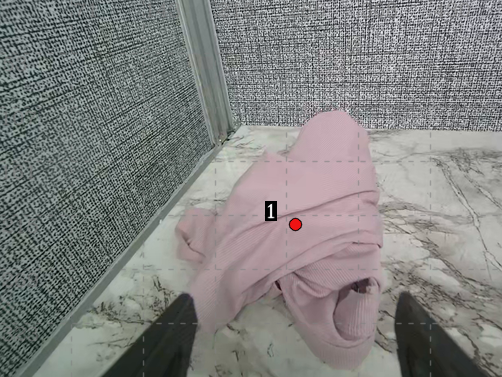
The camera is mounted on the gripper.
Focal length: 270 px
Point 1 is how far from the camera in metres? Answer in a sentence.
The scene depth at point 1 is 0.221 metres.
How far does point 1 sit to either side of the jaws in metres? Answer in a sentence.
The lateral shift required before the jaws line up with point 1 is 0.006 metres right.
